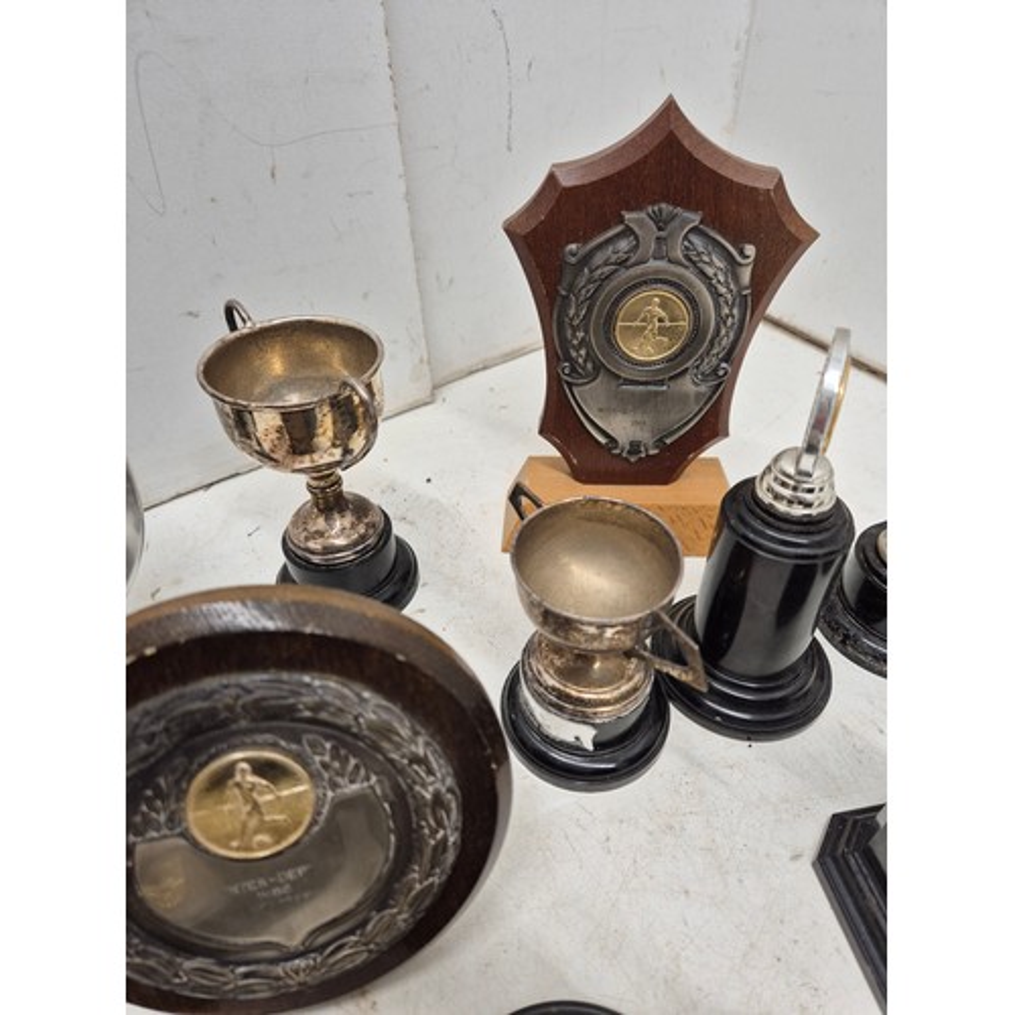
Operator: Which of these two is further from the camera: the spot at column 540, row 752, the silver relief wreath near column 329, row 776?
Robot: The spot at column 540, row 752 is the farther one.
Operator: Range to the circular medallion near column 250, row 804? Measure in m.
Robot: 0.252 m, roughly.
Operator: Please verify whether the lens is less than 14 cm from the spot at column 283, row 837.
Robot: No
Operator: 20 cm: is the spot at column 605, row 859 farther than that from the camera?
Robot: Yes
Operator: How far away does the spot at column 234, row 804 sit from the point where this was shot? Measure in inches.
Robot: It's 9.9 in away.
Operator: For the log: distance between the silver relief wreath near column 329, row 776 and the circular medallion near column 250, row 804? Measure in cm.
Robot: About 1.8 cm, straight-line.
